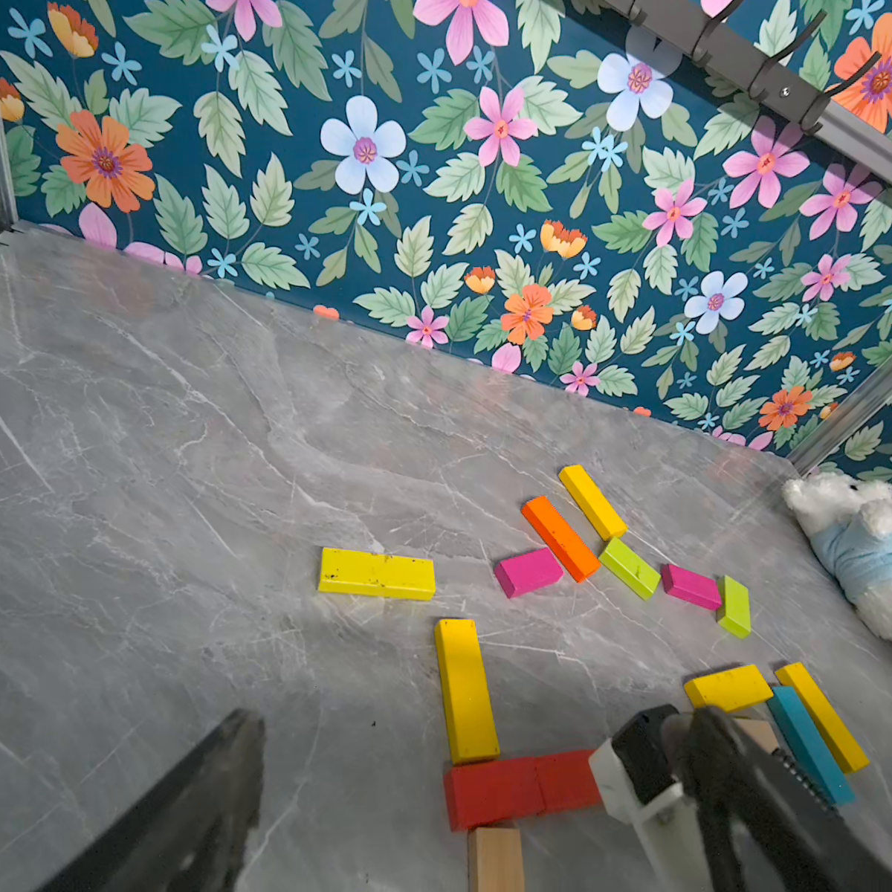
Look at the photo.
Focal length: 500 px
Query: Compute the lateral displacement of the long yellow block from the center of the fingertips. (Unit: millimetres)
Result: 15 left
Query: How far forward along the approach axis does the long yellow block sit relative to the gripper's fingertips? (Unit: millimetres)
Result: 178
